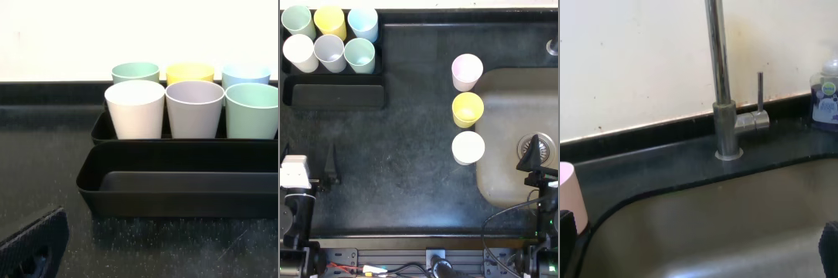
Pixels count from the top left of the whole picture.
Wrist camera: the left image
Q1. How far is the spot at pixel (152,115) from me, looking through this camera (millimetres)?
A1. Its depth is about 351mm.

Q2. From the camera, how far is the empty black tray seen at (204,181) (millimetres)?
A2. Approximately 328mm.

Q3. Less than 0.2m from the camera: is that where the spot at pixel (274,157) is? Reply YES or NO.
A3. NO

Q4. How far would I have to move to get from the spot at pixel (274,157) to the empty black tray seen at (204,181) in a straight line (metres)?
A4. It's about 0.093m.

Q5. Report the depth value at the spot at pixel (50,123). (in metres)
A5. Depth: 0.493m.

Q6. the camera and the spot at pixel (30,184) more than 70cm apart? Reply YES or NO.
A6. NO

